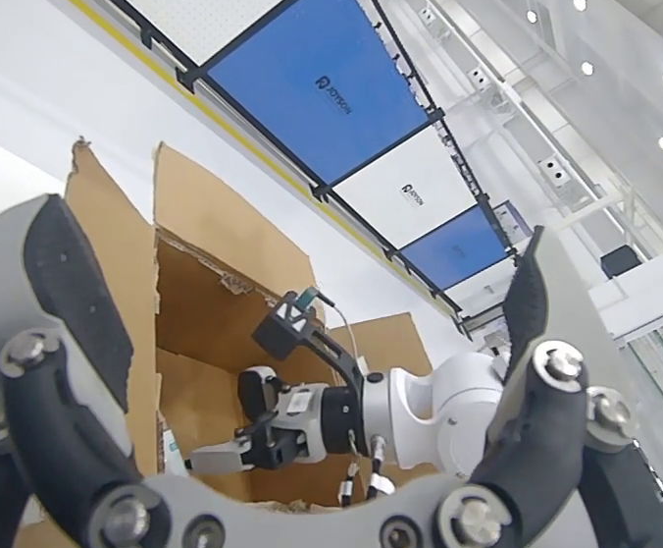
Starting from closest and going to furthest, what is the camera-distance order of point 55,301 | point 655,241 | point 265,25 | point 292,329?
point 55,301, point 292,329, point 265,25, point 655,241

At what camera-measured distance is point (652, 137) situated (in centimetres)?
594.1

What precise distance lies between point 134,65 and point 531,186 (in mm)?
5689

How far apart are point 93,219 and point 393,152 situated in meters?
3.358

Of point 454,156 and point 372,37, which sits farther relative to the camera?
point 454,156

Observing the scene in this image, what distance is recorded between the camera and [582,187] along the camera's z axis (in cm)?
629.1

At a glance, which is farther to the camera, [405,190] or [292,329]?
[405,190]

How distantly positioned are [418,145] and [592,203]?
386.7 cm

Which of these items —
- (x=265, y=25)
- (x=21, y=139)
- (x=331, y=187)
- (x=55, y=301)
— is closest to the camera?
(x=55, y=301)

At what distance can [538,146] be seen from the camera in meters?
6.471

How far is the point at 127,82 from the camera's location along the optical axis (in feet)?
6.512

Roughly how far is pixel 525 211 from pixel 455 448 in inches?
261.13

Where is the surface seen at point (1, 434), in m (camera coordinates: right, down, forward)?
(-0.057, 0.028, 0.080)

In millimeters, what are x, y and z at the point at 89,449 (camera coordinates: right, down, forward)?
(-37, 27, 72)

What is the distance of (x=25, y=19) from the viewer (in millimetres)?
1543

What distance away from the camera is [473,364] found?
0.404 metres

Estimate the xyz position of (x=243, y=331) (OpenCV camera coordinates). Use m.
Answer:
(-0.111, 0.073, 0.607)

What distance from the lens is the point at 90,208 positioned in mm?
310

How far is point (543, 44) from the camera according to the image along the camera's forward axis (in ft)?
21.198

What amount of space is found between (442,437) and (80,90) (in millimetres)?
1857

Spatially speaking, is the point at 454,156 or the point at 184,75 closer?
the point at 184,75

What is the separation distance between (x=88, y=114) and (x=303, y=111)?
1.539 m

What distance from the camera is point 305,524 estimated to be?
6.4cm
